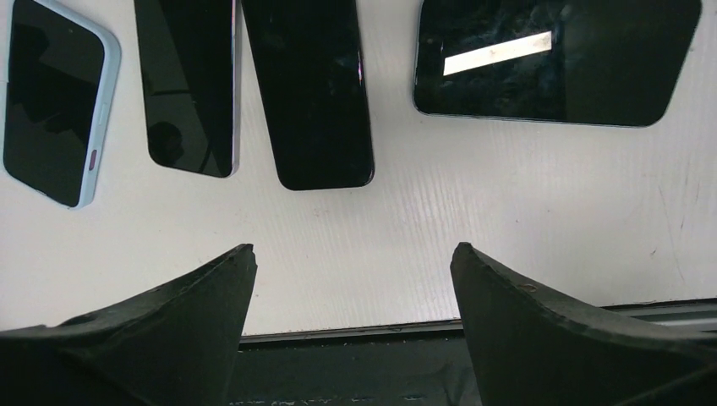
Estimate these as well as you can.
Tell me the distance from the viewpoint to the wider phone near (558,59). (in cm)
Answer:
21.1 centimeters
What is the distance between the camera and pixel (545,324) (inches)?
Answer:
3.0 inches
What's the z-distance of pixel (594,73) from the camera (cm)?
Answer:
21.0 centimeters
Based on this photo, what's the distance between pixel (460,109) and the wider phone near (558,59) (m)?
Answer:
0.061 meters
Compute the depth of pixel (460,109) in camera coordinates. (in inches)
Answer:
9.0 inches
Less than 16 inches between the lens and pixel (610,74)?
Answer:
Yes
